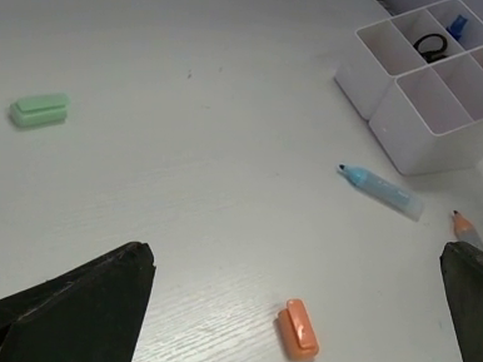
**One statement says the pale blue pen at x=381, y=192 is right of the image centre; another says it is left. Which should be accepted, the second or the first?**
The first.

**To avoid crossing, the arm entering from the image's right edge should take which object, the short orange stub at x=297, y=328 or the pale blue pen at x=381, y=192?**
The pale blue pen.

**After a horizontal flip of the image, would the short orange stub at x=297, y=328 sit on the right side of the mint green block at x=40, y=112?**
No.

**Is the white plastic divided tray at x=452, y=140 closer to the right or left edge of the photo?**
Right.

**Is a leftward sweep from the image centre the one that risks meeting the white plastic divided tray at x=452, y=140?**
No.

